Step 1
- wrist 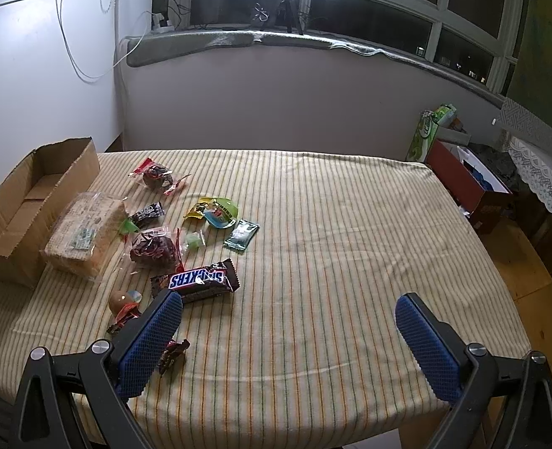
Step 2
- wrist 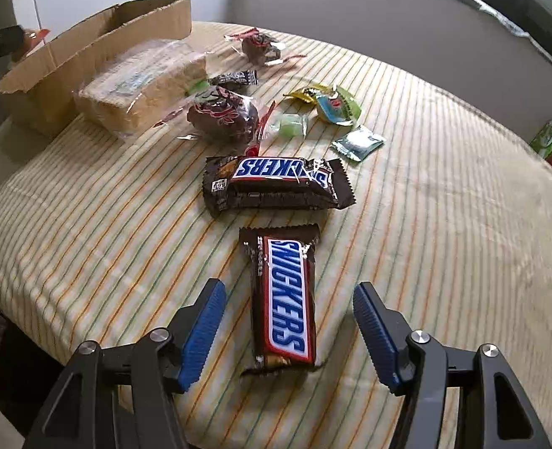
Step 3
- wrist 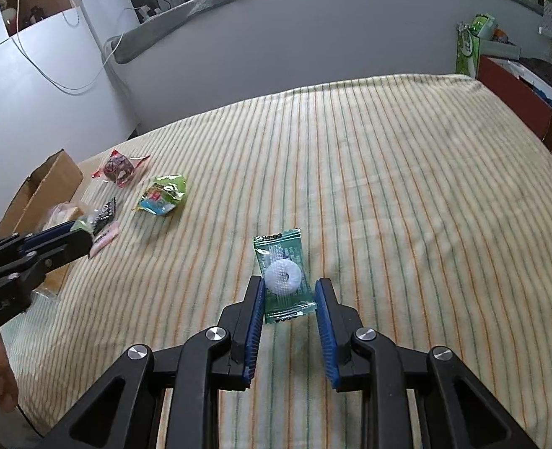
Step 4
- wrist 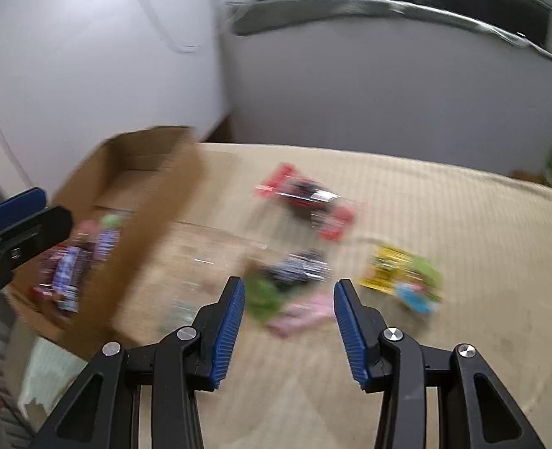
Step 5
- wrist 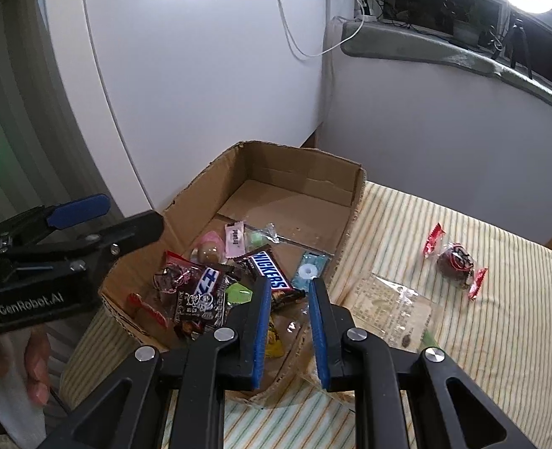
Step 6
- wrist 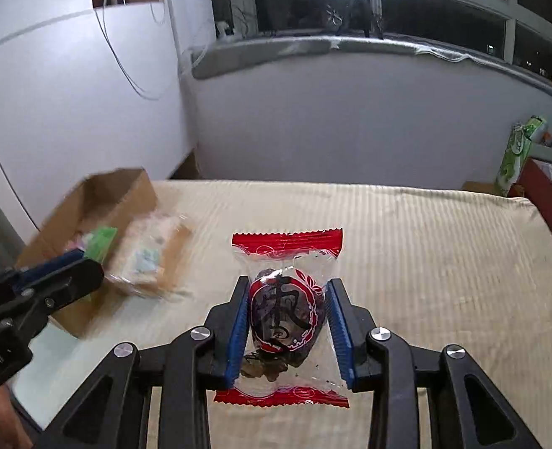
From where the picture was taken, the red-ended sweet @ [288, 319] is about 3.8 in away.
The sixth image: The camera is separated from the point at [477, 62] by 17.9 in.
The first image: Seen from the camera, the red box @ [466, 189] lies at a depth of 25.0 in.
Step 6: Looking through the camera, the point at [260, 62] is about 24.6 in away.
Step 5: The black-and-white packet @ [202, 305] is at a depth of 8.1 in.
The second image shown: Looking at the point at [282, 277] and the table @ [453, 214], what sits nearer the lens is the point at [282, 277].
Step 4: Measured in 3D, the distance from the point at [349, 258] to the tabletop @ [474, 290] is 4.6 in.
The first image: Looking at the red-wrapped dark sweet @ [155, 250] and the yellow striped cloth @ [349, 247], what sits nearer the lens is the red-wrapped dark sweet.
